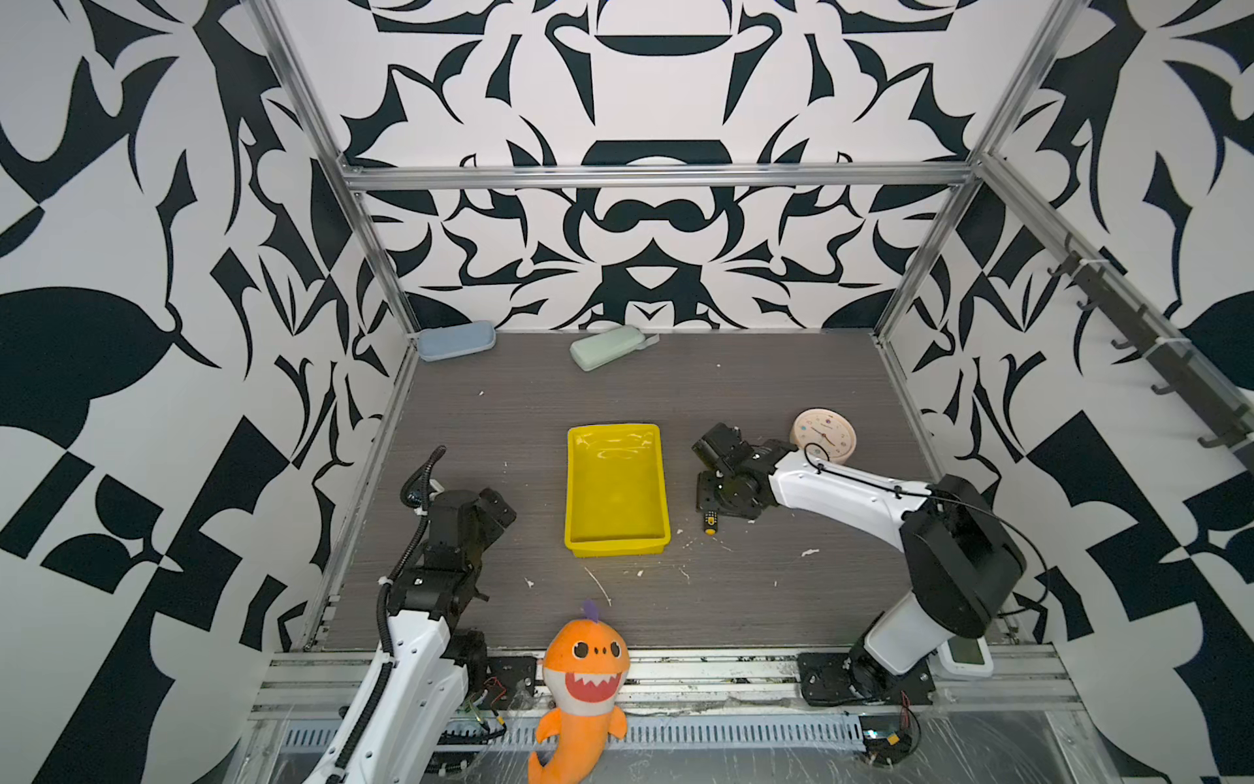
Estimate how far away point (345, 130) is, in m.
0.90
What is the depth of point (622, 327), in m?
1.24
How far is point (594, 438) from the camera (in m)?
1.03
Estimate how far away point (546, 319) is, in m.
1.25
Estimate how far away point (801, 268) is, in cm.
114.7
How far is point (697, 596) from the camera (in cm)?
83.9
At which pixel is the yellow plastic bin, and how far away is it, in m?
(616, 505), 0.938 m
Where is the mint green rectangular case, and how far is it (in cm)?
(590, 354), 116.4 cm
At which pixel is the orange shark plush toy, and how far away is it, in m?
(586, 662), 0.696 m
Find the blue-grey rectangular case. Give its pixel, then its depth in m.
(443, 342), 1.190 m
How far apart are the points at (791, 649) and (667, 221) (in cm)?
83.5
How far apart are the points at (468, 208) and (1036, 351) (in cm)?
107.1
